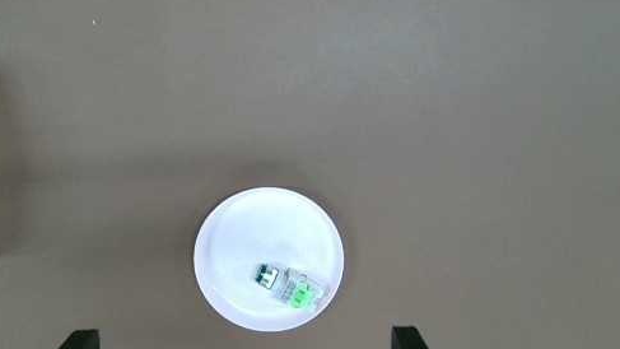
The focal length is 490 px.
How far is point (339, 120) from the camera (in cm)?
59.4
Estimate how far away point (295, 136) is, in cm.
59.8
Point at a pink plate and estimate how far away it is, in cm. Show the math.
Location: (239, 231)
Edge pixels: (194, 259), (344, 259)
Apparent span = 344 − 194 = 150 px
Actual span ≈ 18.4 cm
Depth = focal length × actual span ÷ apparent span = 490 × 18.4 ÷ 150 = 60.1 cm
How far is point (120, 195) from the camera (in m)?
0.612
